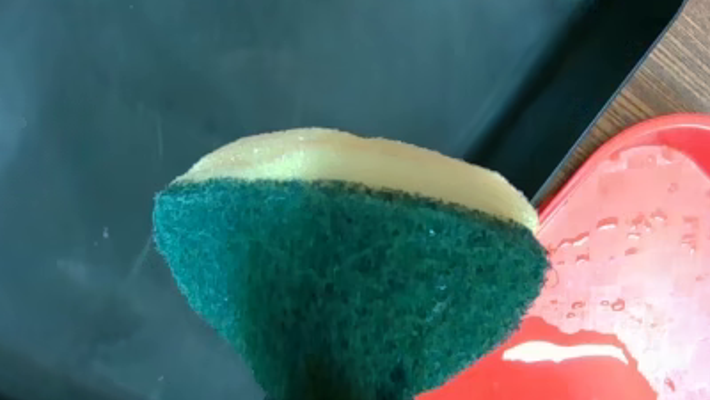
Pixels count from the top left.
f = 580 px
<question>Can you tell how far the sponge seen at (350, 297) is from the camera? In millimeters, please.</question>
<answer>~71 millimeters.</answer>
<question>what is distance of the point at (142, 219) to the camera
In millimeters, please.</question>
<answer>~196 millimeters.</answer>
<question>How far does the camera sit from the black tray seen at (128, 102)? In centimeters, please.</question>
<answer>~18.3 centimeters.</answer>
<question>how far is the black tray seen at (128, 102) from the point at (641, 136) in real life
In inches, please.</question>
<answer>~7.1 inches.</answer>
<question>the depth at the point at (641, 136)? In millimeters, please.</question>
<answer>~211 millimeters.</answer>
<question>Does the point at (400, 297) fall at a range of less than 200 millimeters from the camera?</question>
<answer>Yes.</answer>
